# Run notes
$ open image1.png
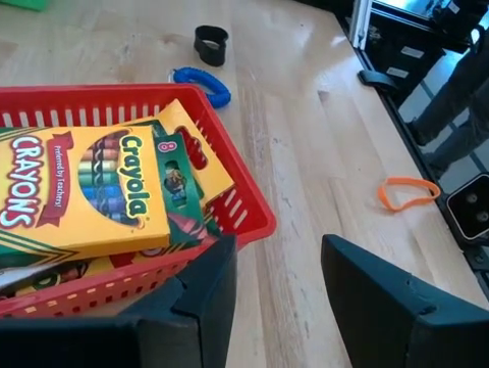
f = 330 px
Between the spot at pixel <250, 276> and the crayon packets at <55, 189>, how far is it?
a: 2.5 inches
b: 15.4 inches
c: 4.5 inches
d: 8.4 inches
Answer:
c: 4.5 inches
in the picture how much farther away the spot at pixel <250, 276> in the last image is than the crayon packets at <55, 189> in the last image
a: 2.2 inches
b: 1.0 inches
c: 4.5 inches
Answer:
a: 2.2 inches
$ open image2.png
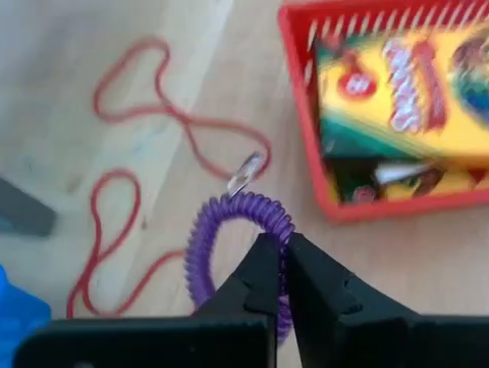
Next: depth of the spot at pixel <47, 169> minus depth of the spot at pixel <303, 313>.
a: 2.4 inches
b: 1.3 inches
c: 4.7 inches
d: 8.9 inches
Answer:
c: 4.7 inches
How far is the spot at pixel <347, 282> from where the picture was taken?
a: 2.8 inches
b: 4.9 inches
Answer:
a: 2.8 inches
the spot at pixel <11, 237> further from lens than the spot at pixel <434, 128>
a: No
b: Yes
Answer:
b: Yes
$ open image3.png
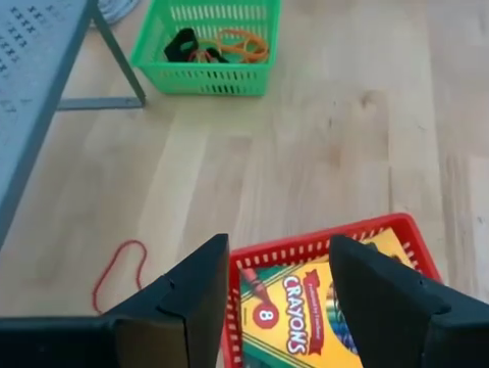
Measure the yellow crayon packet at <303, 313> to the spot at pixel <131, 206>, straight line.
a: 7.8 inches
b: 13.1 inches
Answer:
a: 7.8 inches
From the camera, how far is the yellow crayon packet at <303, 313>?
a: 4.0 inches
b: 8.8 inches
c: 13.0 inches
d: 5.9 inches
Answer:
b: 8.8 inches
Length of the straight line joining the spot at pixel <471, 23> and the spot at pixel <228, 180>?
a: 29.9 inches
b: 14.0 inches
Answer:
b: 14.0 inches
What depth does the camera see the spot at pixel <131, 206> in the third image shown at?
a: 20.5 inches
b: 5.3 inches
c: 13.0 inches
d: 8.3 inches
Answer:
c: 13.0 inches
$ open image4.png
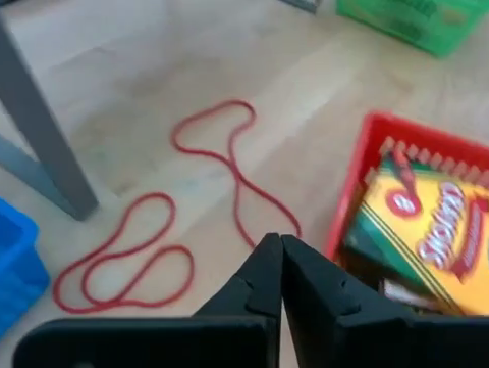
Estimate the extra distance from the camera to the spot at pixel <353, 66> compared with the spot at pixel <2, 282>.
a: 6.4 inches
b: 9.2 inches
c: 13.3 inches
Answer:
a: 6.4 inches
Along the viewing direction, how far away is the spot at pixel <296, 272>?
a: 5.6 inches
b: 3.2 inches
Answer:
b: 3.2 inches
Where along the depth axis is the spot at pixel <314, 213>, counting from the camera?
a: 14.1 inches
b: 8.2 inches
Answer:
b: 8.2 inches
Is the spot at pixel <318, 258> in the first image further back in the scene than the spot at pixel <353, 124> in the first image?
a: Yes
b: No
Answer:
b: No
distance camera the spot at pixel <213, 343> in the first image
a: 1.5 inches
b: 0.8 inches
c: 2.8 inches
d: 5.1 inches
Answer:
c: 2.8 inches
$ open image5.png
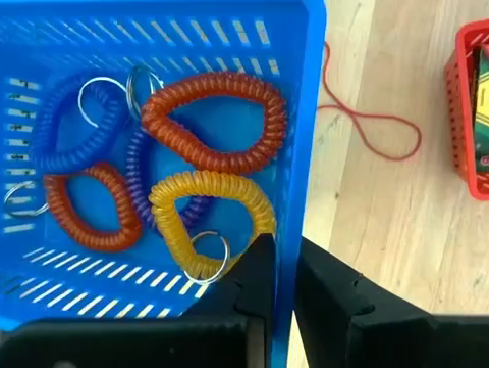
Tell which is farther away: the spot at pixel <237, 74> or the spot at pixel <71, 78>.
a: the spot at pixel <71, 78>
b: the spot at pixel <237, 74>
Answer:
a: the spot at pixel <71, 78>
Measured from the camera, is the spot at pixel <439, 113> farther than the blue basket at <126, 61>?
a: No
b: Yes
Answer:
b: Yes
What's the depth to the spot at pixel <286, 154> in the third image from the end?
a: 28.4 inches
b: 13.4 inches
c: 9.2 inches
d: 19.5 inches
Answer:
b: 13.4 inches
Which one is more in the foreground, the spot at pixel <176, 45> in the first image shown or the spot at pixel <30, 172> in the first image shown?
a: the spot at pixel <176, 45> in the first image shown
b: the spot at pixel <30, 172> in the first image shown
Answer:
b: the spot at pixel <30, 172> in the first image shown
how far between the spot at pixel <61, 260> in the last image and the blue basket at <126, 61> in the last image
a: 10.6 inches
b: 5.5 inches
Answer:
b: 5.5 inches
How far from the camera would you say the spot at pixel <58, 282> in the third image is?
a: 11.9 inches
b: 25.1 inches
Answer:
a: 11.9 inches
